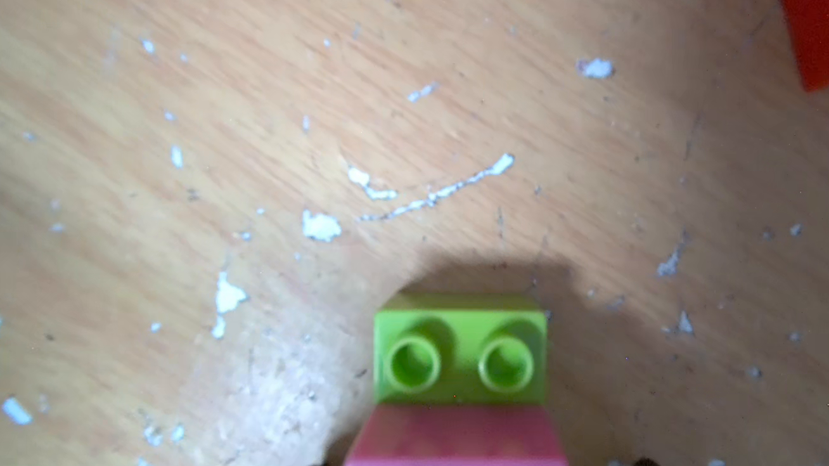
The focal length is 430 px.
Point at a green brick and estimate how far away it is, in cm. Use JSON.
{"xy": [460, 349], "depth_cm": 8.2}
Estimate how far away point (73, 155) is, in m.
0.095
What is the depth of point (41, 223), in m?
0.095
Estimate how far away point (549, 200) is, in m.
0.097
